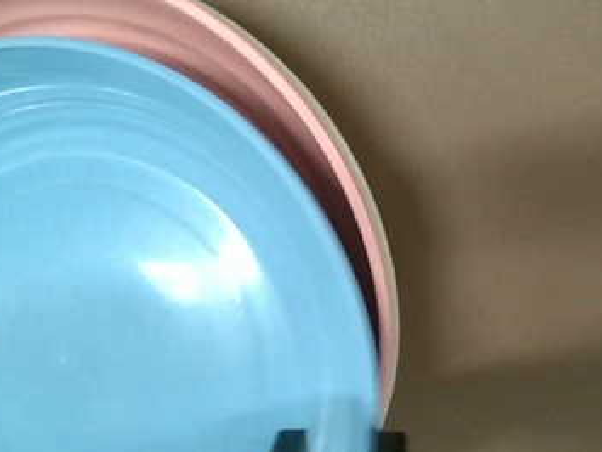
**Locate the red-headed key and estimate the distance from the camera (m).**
I can't find the red-headed key in this picture.

**How far does the pink plate @ [272, 79] lie from the point of view of this shot? Tell me briefly.**
I'd say 0.158 meters.

**Along the viewing direction, how far away is pixel [546, 366]? Tell me briefly.**
0.194 meters from the camera.

